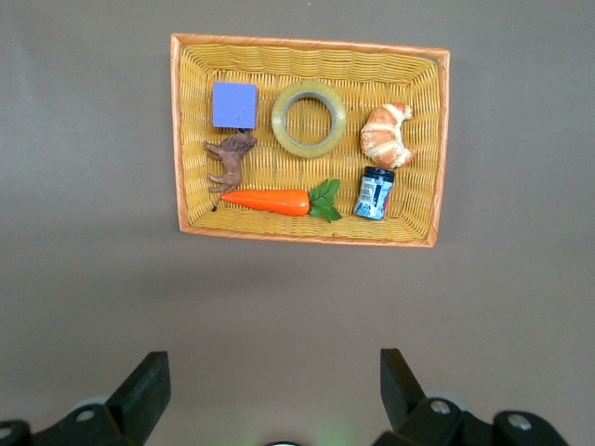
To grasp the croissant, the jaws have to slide right.
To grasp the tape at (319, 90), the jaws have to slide right.
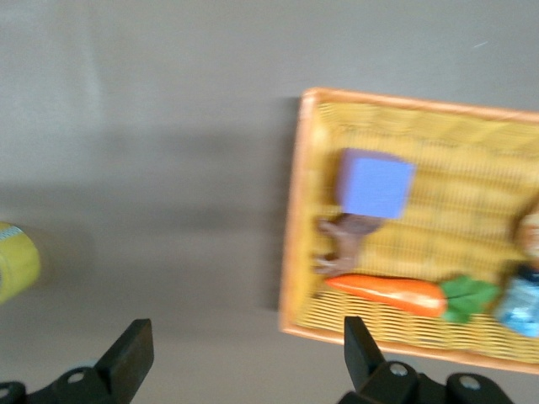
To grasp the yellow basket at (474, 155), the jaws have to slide right.
